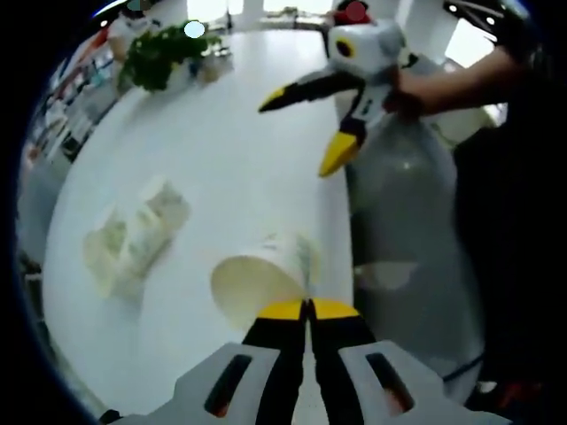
> Next, the distance between pixel 380,312 and pixel 252,263. Use m. Return JSON.
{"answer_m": 0.216}
> Straight-line distance, pixel 233,339 to pixel 159,197, in m? Return JSON.
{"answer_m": 0.224}
> How far is pixel 239,84 from me, looking through this camera, in m? Return JSON.
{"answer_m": 0.470}
> Compare the depth of pixel 159,197 and pixel 343,177. Which is farther? Return JSON.
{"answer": "pixel 343,177"}
> How much distance separates the camera from pixel 252,263, in m? Return JSON.
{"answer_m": 0.107}
> Is pixel 233,339 more distant from the camera than 0.1 meters? Return JSON.
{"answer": true}
